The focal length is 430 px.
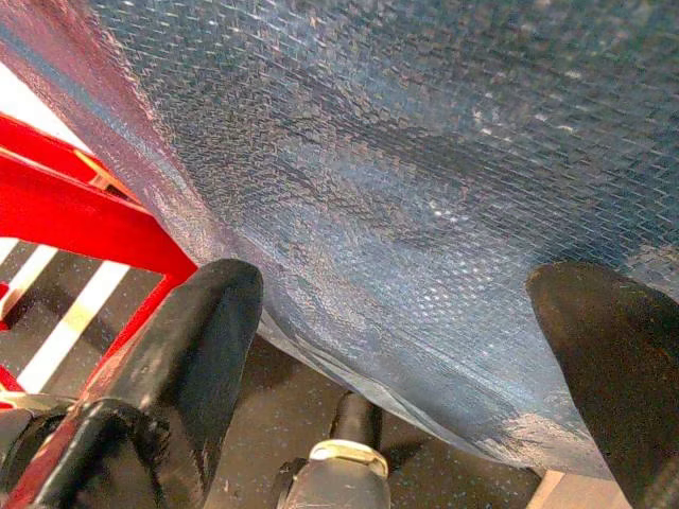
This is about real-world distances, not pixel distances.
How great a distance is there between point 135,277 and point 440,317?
74.5 cm

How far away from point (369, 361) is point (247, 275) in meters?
0.164

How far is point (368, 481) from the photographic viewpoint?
0.300 metres

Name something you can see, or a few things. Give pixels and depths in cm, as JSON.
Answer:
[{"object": "machine", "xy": [424, 159], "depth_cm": 8.8}]

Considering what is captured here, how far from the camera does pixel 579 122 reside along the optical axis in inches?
2.61

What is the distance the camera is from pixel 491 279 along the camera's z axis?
0.113 meters

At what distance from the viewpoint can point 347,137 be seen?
0.095 m

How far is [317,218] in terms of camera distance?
0.448 ft

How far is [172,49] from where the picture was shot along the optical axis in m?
0.099

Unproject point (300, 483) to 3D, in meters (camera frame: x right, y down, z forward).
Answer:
(-0.026, 0.159, 0.290)

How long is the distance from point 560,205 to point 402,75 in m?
0.040

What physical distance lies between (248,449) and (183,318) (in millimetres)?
690

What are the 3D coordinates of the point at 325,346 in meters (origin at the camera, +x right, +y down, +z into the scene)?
(-0.009, 0.060, 0.266)

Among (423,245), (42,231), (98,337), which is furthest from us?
(98,337)

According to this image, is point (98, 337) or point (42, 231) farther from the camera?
point (98, 337)

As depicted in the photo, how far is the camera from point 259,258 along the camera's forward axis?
0.206m

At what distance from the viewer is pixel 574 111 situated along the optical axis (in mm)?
65

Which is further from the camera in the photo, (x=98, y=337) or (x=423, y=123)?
(x=98, y=337)
